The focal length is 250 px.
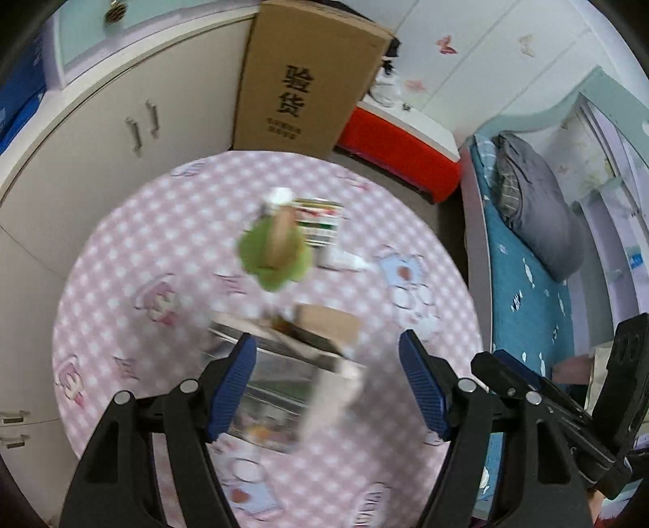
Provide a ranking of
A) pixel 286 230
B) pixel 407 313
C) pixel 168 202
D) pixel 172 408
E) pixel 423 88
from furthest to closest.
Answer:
1. pixel 423 88
2. pixel 407 313
3. pixel 168 202
4. pixel 286 230
5. pixel 172 408

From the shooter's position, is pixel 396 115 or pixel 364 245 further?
pixel 396 115

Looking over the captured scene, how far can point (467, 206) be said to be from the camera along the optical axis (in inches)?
46.75

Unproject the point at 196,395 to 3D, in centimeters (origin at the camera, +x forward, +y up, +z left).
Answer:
(6.9, -4.2, 4.4)

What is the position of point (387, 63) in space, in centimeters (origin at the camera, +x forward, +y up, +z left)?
(93.7, 108.9, -31.8)

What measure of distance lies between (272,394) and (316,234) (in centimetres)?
16.7

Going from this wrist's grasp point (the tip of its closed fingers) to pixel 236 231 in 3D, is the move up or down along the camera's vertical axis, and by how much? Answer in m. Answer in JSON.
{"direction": "up", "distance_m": 0.079}

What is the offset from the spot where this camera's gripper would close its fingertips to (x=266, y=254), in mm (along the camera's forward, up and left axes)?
(87, 50, 53)

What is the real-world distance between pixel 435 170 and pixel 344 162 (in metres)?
0.54

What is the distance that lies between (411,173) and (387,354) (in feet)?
4.37

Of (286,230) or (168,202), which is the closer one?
(286,230)

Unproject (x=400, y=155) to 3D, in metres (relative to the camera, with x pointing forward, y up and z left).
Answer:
(1.253, 0.650, -0.409)

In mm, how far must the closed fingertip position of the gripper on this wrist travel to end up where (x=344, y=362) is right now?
80

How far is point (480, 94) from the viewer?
3.292 ft

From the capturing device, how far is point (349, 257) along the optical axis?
0.942ft

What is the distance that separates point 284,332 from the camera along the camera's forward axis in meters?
0.23

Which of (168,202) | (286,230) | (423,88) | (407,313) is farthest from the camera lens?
(423,88)

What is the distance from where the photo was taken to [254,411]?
7.29 inches

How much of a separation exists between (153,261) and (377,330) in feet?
0.85

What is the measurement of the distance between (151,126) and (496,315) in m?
1.27

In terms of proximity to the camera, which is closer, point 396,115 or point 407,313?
point 407,313

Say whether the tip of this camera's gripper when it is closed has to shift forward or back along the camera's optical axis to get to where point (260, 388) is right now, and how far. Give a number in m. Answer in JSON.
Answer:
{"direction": "forward", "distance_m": 0.061}

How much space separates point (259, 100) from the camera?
792 mm

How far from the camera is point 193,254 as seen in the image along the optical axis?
9.27 inches

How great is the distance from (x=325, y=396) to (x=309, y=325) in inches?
2.75

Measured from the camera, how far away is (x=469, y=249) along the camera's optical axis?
1.07m

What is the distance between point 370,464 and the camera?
21.4 cm
